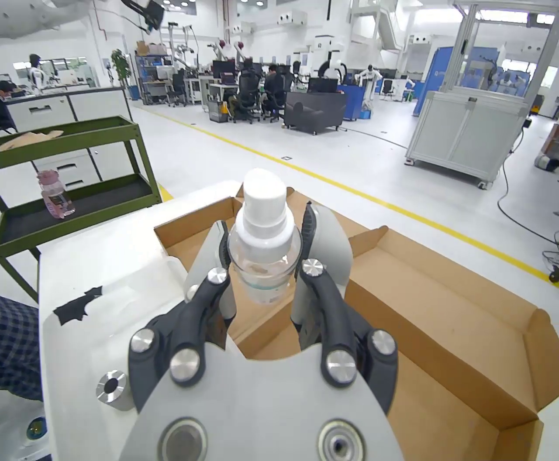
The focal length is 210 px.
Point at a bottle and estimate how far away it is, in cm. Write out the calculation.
Position in the image: (59, 205)
Endpoints: (43, 171), (65, 216)
Apparent size = √((65 - 43)² + (216 - 171)²) = 50 px
Real size ≈ 21.6 cm
Distance from the camera = focal length × real size / apparent size = 210 × 21.6 / 50 = 90.7 cm
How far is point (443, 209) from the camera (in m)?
1.669
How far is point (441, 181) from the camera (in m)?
2.076
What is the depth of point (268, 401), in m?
0.050
